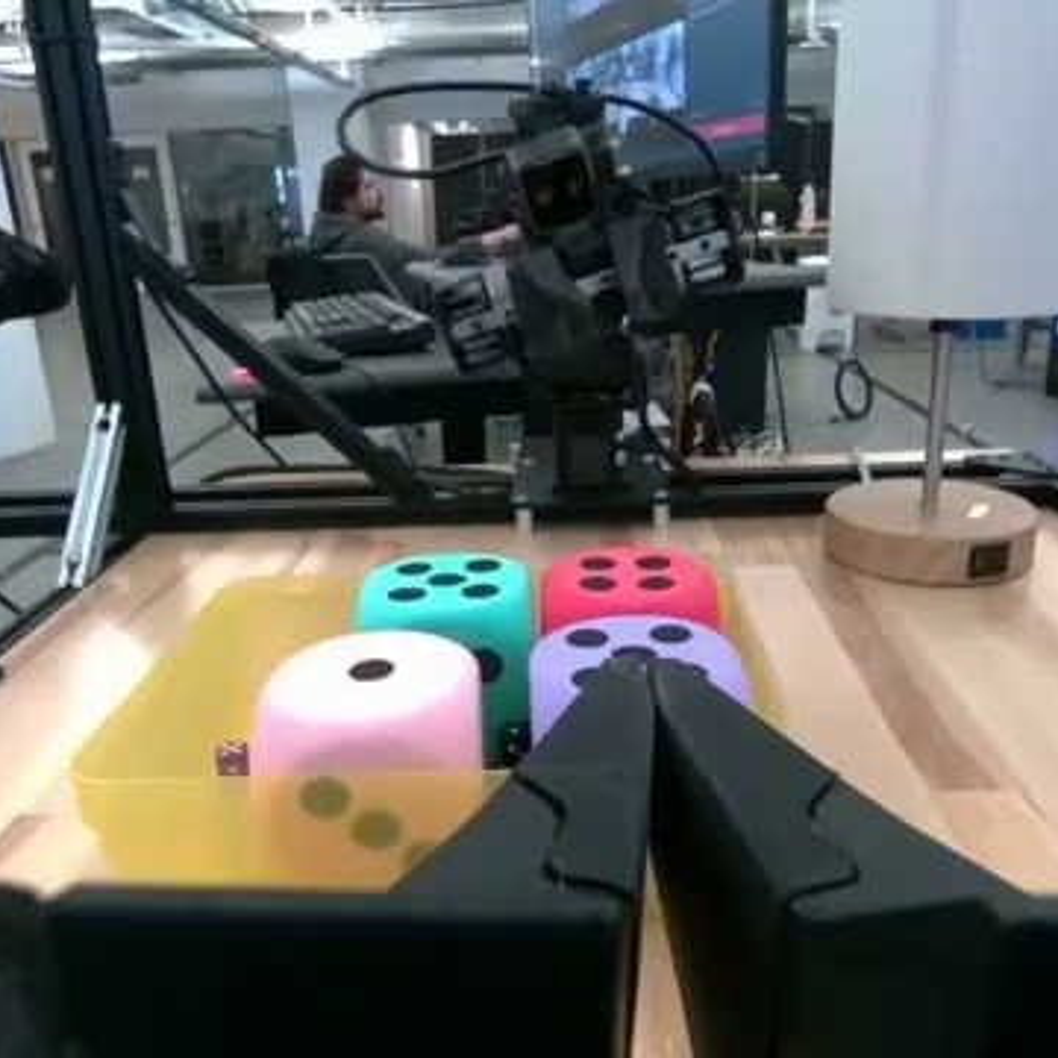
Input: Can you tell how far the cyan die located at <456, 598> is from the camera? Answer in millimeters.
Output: The camera is 416mm from the cyan die located at <456, 598>.
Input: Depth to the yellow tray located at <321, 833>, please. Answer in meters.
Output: It's 0.327m away.
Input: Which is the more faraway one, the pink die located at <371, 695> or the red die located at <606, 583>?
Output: I think the red die.
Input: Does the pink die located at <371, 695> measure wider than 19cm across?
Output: No.
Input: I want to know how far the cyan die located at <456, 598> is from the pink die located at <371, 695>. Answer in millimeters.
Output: I'd say 86mm.
